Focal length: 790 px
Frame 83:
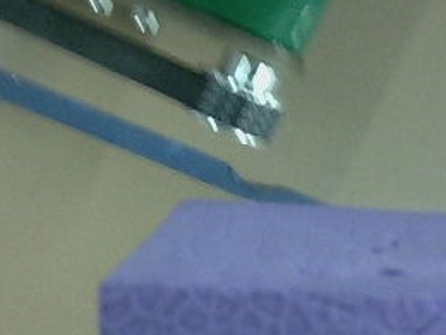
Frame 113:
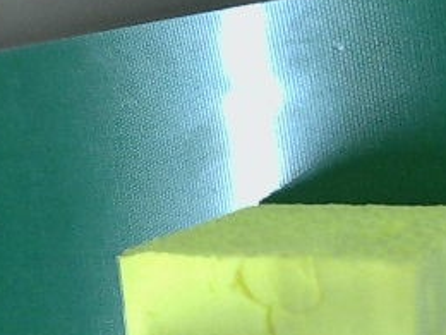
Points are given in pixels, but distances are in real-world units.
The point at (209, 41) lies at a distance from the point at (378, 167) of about 52 mm.
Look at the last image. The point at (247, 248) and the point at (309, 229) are 20 mm apart.
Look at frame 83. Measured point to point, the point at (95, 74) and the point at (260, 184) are 74 mm apart.
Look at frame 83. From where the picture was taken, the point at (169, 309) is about 103 mm away.
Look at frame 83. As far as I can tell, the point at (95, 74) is 290 mm from the camera.
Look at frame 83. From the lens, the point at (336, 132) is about 300 mm away.
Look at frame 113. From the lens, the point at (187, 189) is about 205 mm away.
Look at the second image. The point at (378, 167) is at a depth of 181 mm.
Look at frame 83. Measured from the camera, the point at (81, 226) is 296 mm away.
